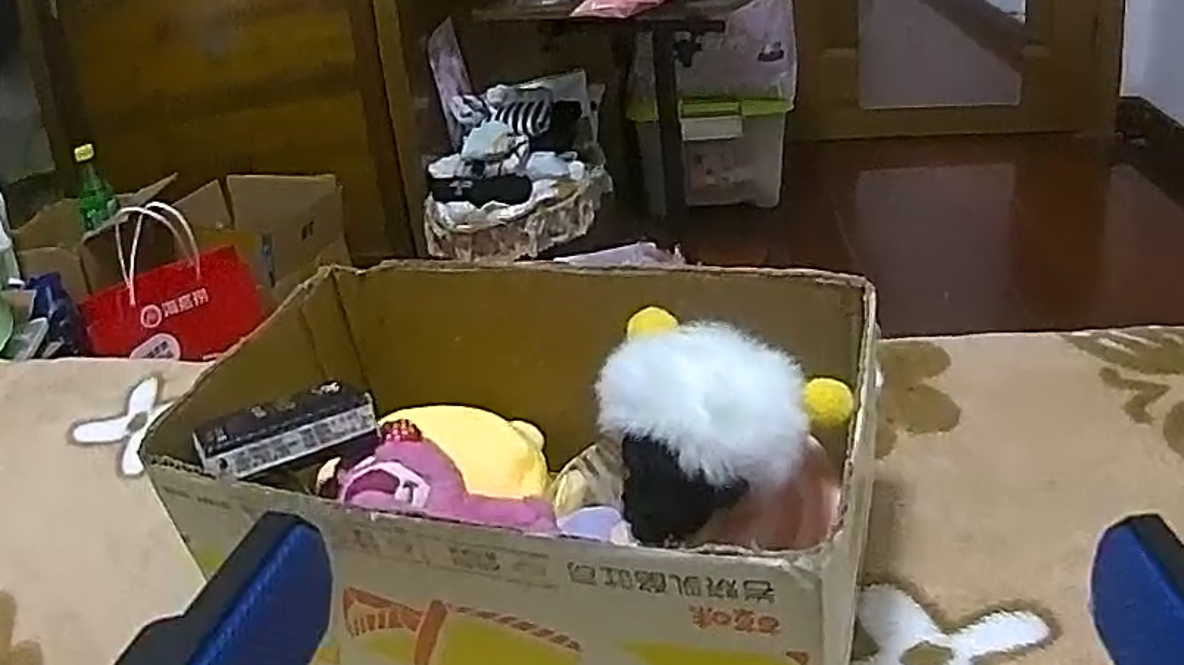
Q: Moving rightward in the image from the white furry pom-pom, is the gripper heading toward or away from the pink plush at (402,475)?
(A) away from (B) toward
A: (A)
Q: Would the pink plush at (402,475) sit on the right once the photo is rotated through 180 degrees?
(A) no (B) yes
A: (B)
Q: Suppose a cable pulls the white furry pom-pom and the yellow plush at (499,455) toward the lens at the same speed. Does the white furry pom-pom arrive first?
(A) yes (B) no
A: (A)
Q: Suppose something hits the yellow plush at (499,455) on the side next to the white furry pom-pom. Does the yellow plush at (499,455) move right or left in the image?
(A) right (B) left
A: (B)
